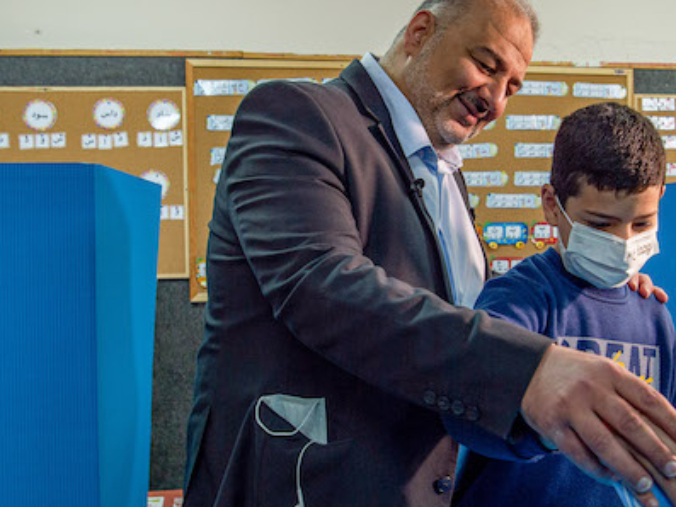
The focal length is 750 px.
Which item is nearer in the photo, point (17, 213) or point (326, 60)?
point (17, 213)

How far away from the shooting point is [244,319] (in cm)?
84

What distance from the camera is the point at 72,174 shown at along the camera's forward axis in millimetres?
1060

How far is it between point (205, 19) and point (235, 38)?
134 millimetres

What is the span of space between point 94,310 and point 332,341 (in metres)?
0.56

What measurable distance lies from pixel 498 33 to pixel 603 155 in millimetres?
253

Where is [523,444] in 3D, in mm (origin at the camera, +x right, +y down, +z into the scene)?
(147, 152, 589)

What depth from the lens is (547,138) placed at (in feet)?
10.2

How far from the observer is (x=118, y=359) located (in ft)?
4.07

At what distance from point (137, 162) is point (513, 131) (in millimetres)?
1502

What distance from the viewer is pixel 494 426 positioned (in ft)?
1.77

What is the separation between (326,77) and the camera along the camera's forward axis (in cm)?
297

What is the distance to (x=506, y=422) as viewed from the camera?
1.74 feet

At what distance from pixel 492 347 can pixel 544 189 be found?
513mm

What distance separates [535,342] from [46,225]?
2.53 ft

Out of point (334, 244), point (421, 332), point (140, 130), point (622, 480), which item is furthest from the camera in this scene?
point (140, 130)

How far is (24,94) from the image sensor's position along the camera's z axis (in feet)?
9.43

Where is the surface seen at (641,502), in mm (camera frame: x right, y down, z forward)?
(186, 153, 453)

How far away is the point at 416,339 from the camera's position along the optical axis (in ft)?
1.86

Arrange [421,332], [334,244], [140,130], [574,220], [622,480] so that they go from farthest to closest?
[140,130] > [574,220] > [334,244] > [421,332] > [622,480]

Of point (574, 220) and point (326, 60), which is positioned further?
point (326, 60)

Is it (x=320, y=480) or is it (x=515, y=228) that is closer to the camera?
(x=320, y=480)

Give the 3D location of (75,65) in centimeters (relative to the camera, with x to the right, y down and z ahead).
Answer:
(-98, -71, 290)
